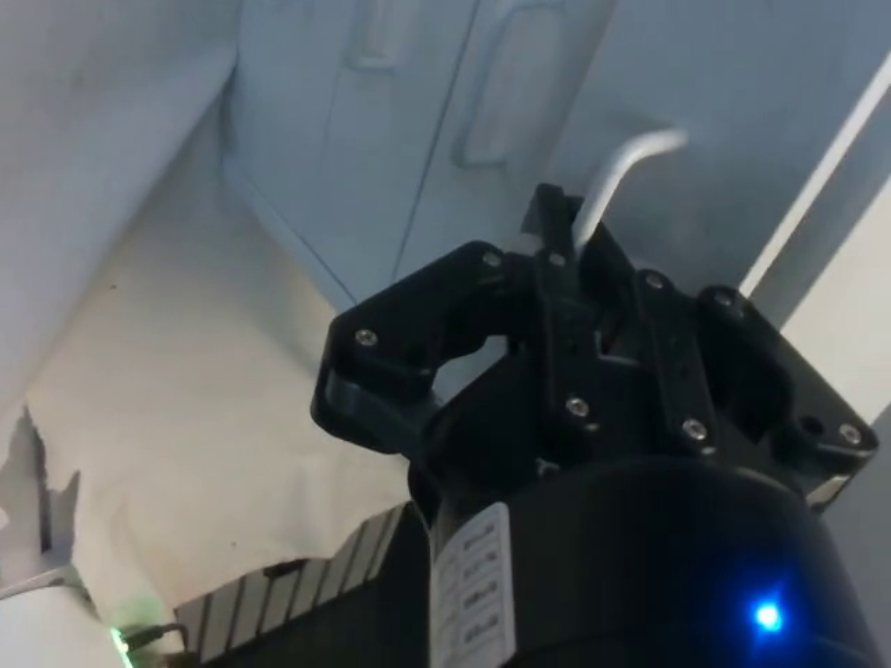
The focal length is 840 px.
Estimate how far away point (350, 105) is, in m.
0.405
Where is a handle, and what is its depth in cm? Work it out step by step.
Location: (382, 24)
Edge pixels: (353, 28), (405, 38)
Size in pixels = √((405 - 353)² + (38 - 28)²) = 53 px
Actual size ≈ 2.3 cm
Depth = focal length × actual size / size in pixels = 840 × 2.3 / 53 = 36.5 cm
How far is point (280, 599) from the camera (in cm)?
102.0
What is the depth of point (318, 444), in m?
0.814
